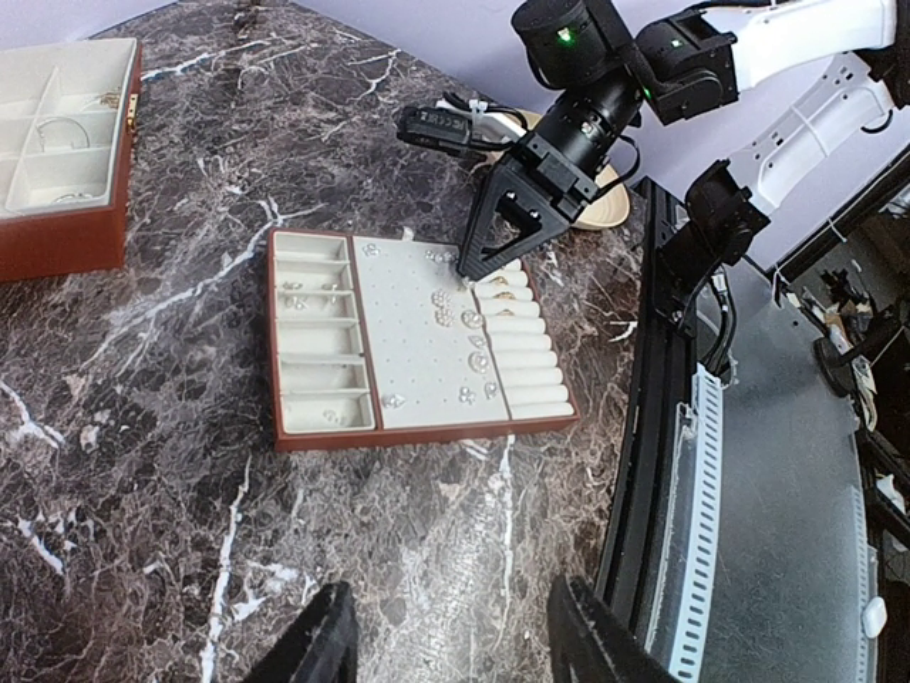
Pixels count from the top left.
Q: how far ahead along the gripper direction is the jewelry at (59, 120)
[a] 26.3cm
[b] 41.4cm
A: [a] 26.3cm
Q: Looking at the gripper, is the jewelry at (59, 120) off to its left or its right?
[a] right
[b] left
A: [b] left
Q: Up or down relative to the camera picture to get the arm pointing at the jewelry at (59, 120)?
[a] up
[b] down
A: [a] up
